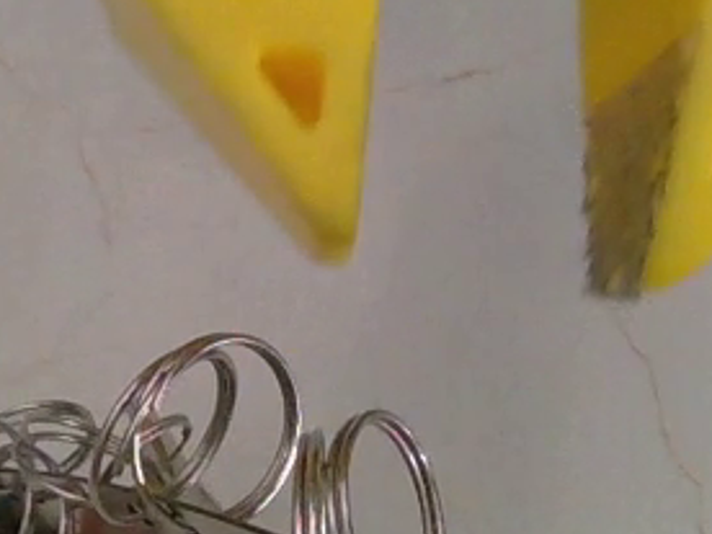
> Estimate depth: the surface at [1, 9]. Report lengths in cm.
About 30.6 cm from the camera.
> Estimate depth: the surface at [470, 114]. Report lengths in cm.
About 28.4 cm from the camera.
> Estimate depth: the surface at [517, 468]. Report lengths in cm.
About 24.5 cm from the camera.
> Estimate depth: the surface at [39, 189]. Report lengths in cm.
About 28.1 cm from the camera.
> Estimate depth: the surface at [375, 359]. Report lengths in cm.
About 25.7 cm from the camera.
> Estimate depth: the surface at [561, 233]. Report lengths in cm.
About 26.9 cm from the camera.
